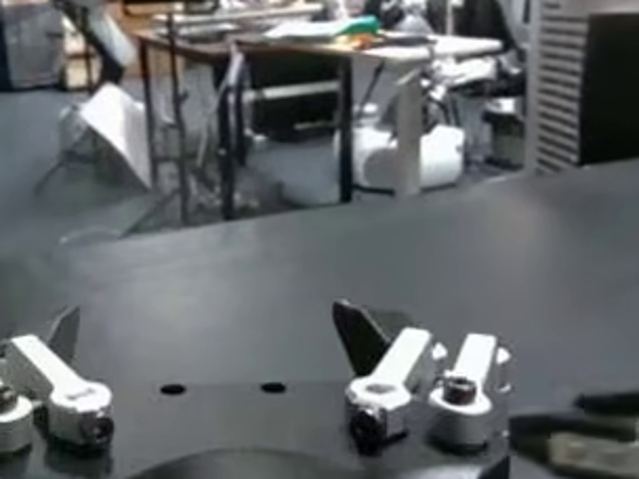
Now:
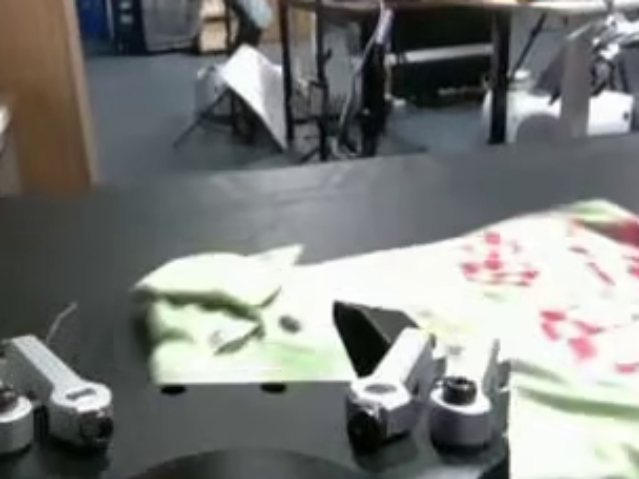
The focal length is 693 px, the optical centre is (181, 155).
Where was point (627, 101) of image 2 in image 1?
[459, 135]
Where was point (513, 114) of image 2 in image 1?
[360, 150]
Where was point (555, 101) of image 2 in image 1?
[394, 140]
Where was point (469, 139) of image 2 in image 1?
[323, 174]
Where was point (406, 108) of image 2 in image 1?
[265, 142]
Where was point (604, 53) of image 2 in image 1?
[433, 94]
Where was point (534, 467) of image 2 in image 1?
out of view
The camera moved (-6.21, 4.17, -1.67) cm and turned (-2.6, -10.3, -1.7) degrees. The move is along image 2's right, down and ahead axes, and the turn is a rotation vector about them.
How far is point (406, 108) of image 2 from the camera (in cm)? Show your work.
In image 1: (265, 142)
Lens distortion: small
Corrected for the turn = (265, 142) rotated by (2.6, 10.3, 1.7) degrees = (397, 114)
Shift in x = 397 - 406 = -9 px, too small to triangulate
Depth by eye ≈ 383.0 cm
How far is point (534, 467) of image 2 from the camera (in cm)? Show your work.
In image 1: out of view, so can't triangulate
Depth by eye ≈ 26.6 cm
